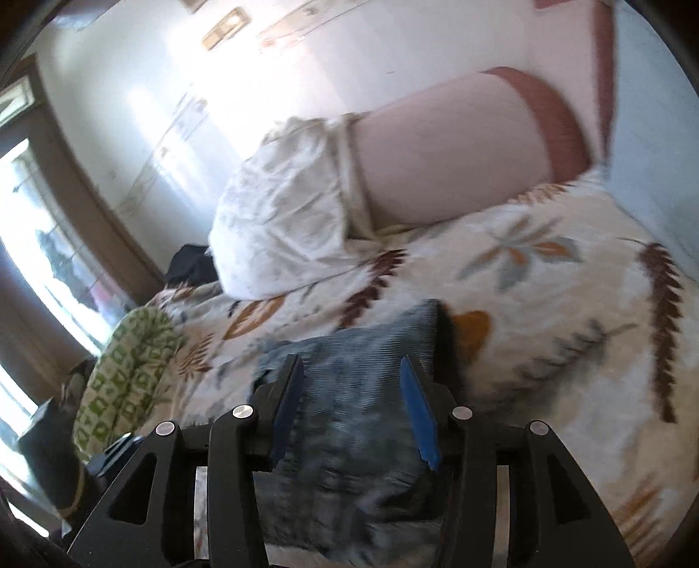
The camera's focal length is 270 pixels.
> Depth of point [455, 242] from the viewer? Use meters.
approx. 0.368m
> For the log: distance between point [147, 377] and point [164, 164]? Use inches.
approx. 32.7in
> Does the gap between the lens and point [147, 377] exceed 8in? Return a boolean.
true
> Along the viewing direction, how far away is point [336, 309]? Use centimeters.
approx. 39.0cm
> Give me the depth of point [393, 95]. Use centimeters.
approx. 54.6cm
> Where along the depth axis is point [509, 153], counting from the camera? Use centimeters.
approx. 33.7cm
